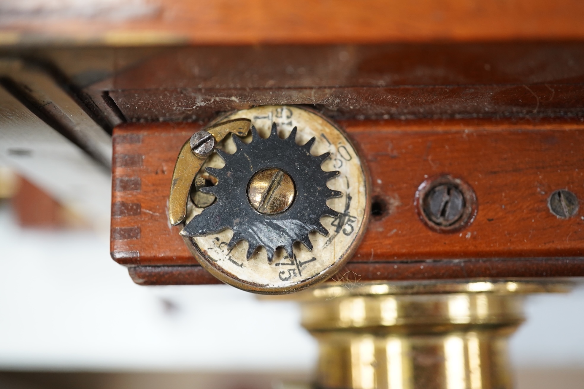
Depth of the toothed gear near (256, 221) from the viewer?
11.7cm

Distance, the dark screw in wood near (444, 205) to the slotted screw near (271, 191)?
2.9cm

How far does the camera sit from the slotted screw near (271, 191)?
11.7cm

Please report the distance between the lens and the dark screw in wood near (444, 205).
12.4cm

